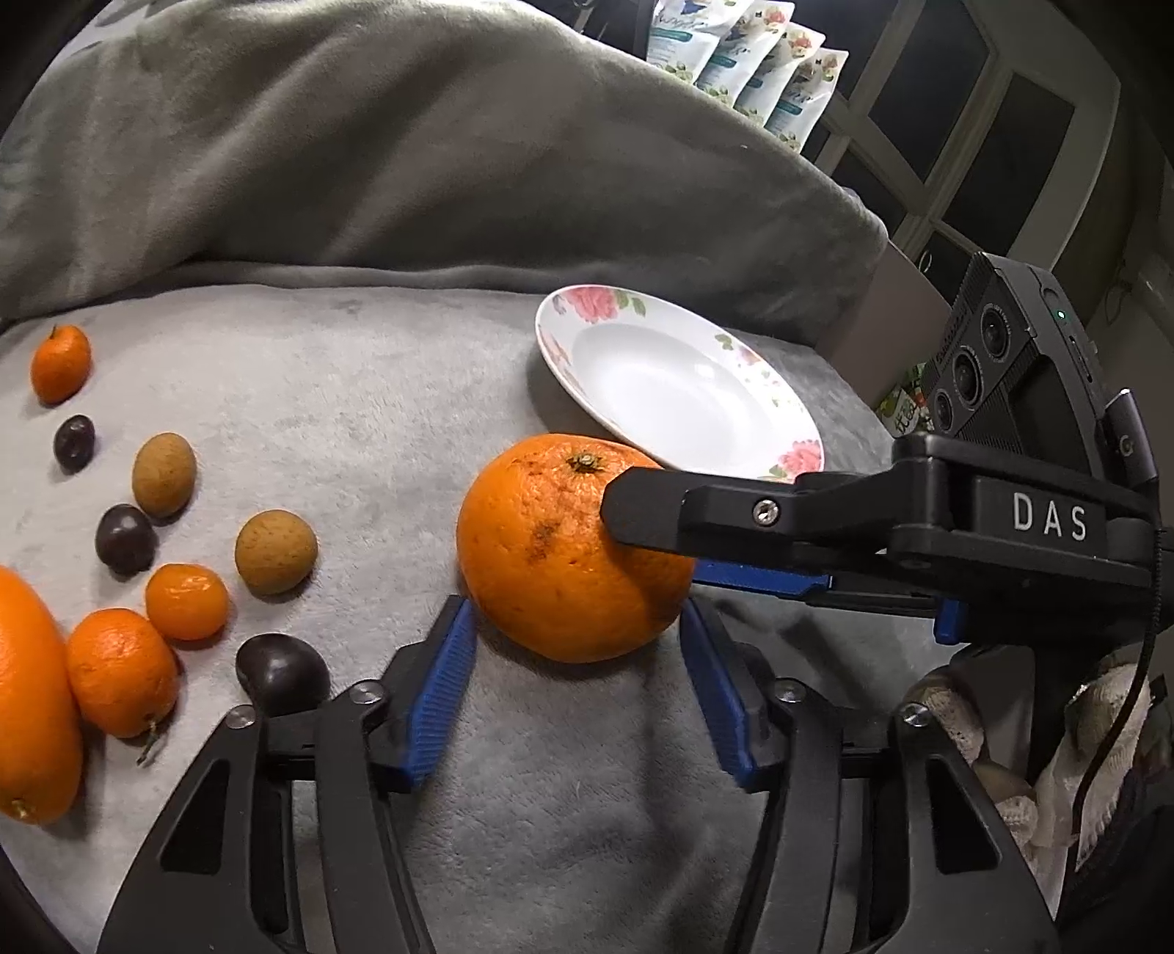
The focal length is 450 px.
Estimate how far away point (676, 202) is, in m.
0.290
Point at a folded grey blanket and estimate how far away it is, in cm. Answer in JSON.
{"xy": [403, 148], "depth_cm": 19.8}
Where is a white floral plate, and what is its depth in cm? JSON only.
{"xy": [683, 382], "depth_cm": 27.7}
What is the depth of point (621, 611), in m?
0.110
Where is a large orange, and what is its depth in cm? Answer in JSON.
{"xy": [566, 545], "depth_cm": 10.8}
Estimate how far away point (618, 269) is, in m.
0.331
